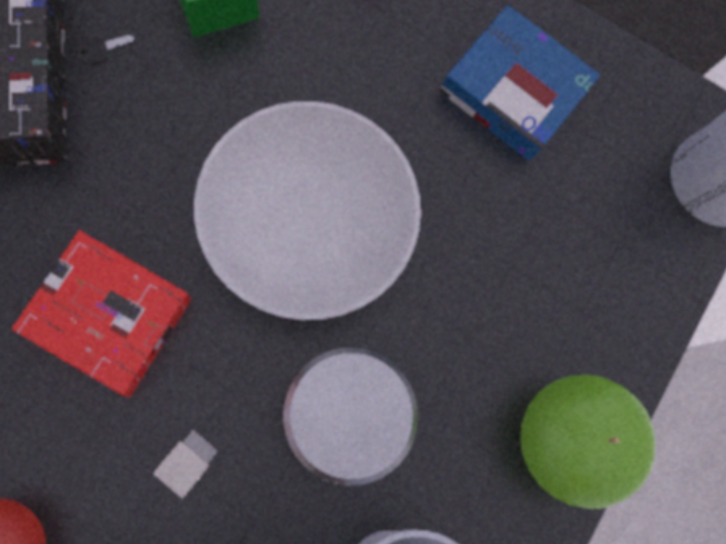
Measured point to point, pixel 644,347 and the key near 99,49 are 44 centimeters apart.
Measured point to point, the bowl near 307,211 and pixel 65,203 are 17 centimeters apart.
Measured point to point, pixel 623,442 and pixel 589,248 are 16 centimeters apart.
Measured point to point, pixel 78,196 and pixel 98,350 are 11 centimeters apart.
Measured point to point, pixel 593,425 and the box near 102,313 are 31 centimeters apart.
